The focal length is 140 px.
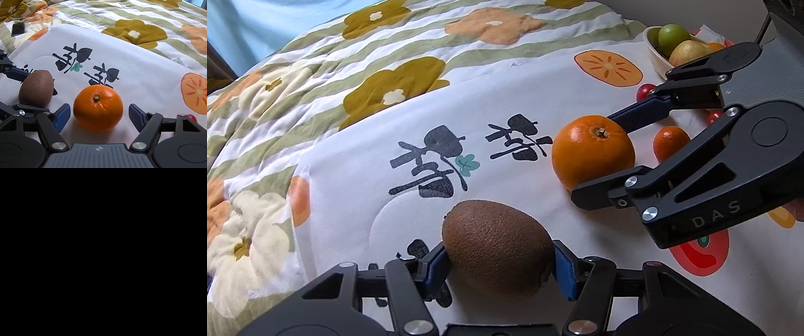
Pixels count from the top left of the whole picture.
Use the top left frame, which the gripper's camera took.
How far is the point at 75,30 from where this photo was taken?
284 mm

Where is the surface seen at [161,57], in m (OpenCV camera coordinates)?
(0.111, -0.049, 0.240)

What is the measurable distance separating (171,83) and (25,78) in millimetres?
223

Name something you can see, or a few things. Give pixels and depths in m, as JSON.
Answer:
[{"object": "bunched flowered quilt", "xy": [133, 16], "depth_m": 0.658}, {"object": "phone", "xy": [18, 29], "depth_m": 0.622}, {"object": "kiwi", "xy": [36, 88], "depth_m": 0.157}]

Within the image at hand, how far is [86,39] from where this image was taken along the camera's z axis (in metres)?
0.26

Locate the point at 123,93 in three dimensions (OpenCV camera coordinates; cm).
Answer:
(2.9, 1.4, 19.8)

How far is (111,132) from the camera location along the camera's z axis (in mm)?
166

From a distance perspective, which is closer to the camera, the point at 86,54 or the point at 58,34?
the point at 86,54

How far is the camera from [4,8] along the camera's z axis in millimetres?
633

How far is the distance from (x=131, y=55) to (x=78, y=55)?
95 millimetres

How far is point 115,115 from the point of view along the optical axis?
128 millimetres

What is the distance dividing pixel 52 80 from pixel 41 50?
10.6cm

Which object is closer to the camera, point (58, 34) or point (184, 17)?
point (58, 34)

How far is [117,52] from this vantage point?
24.3 cm

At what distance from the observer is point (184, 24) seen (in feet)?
2.04

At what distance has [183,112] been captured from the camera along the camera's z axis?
6.99 inches

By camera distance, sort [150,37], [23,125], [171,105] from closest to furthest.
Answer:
[23,125]
[171,105]
[150,37]

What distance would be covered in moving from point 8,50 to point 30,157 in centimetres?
66.4
